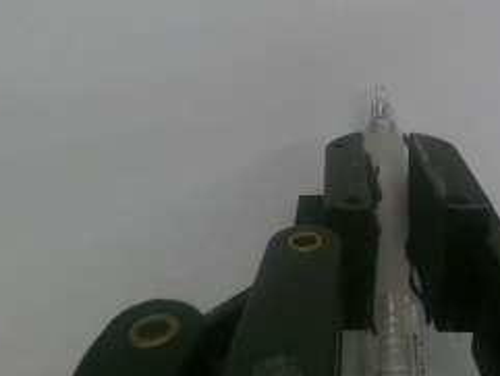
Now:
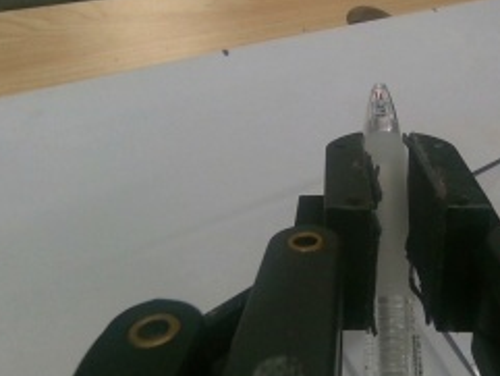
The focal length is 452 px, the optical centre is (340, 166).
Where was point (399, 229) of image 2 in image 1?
moved
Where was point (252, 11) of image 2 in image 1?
out of view
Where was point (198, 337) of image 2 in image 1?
on the gripper
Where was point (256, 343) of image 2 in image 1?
on the gripper
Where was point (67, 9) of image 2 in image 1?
out of view
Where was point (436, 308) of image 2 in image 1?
on the gripper
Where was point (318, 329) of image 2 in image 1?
on the gripper
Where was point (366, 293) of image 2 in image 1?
on the gripper
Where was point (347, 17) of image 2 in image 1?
out of view
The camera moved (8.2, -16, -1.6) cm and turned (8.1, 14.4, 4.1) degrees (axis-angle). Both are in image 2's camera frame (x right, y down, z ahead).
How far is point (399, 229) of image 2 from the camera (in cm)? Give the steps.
Same point in image 1: it moved, so can't triangulate
Depth by eye ≈ 9.4 cm
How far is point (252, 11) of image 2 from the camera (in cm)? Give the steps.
Same point in image 1: out of view, so can't triangulate
Depth by eye ≈ 38.5 cm
